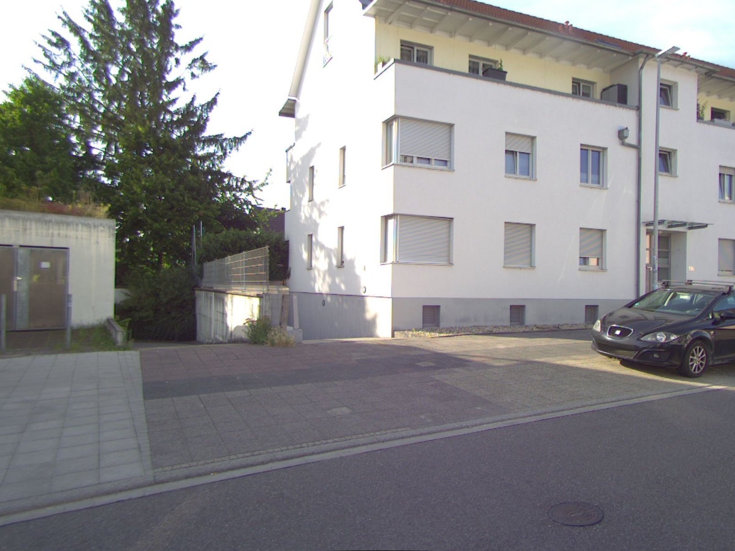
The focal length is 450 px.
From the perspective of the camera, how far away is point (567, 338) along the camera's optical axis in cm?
1083

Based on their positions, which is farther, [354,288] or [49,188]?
[49,188]

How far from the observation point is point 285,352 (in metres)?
8.42

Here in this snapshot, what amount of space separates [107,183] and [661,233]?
1042 inches

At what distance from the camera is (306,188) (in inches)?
757

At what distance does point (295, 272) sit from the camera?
20.3m

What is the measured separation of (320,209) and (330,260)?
2.18 m

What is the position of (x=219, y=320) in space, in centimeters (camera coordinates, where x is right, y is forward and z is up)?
(-501, 1561, -147)

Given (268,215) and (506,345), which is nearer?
(506,345)

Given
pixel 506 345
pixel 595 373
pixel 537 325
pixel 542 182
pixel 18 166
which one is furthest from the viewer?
pixel 18 166

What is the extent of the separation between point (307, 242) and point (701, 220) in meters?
15.1

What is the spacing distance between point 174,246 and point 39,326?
45.7 feet

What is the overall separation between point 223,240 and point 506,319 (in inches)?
510

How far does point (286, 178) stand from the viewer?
22.1 meters

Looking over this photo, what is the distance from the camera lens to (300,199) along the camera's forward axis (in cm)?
1992

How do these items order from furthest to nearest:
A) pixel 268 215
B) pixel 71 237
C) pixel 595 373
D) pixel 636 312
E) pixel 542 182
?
pixel 268 215, pixel 542 182, pixel 71 237, pixel 636 312, pixel 595 373

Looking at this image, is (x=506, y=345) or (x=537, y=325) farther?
(x=537, y=325)

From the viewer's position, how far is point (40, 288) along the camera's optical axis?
37.7 feet

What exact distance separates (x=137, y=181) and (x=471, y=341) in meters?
19.6

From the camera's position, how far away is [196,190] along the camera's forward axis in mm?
25682

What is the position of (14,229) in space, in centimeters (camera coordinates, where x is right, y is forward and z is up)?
(-845, 1119, 105)

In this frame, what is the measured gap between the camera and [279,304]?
9679mm

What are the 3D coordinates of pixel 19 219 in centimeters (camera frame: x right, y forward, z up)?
(-839, 1124, 130)
